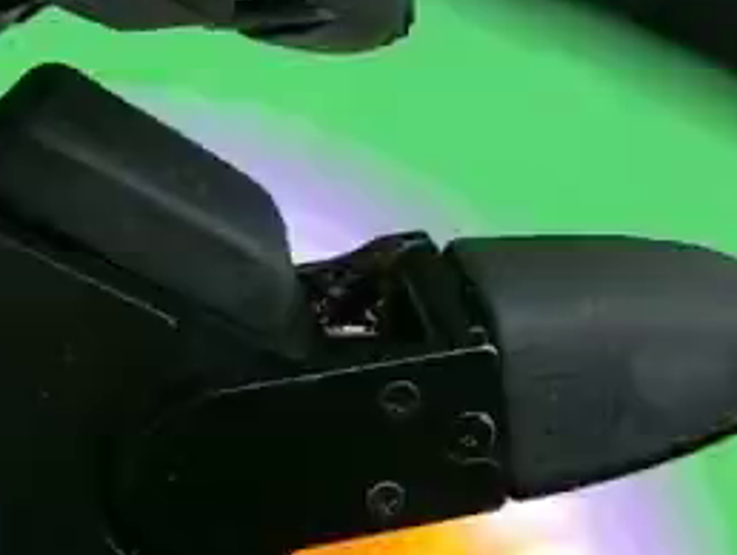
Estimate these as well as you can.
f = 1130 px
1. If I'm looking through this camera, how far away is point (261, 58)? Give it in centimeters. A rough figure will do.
37 centimeters
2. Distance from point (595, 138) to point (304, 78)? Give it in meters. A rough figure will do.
0.13 meters
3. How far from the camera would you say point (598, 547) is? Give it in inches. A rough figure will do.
10 inches
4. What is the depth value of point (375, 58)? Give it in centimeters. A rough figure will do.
41 centimeters
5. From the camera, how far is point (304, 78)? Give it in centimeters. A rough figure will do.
38 centimeters
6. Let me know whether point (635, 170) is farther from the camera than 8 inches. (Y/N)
Y
